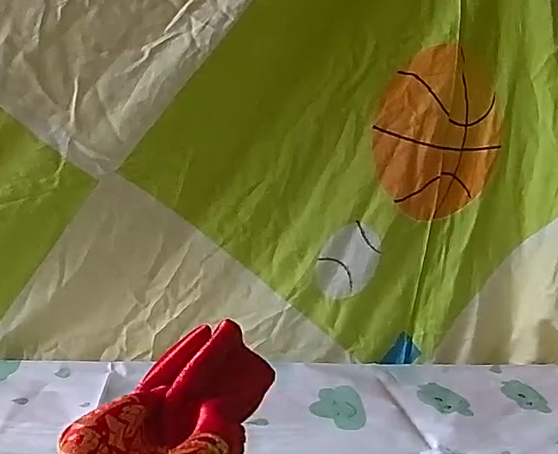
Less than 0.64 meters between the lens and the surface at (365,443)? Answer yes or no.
yes
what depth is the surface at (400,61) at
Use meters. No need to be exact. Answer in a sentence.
The distance from the camera to the surface at (400,61) is 0.46 meters.
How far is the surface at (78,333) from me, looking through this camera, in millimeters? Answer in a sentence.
The estimated depth of the surface at (78,333) from the camera is 451 millimeters.
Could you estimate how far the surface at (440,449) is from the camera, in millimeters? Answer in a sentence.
Measured from the camera, the surface at (440,449) is 339 millimeters away.
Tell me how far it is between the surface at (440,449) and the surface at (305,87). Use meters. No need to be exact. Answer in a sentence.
Going straight from the surface at (440,449) to the surface at (305,87) covers 0.31 meters.
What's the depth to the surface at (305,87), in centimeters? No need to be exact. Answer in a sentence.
The distance from the camera to the surface at (305,87) is 45 centimeters.
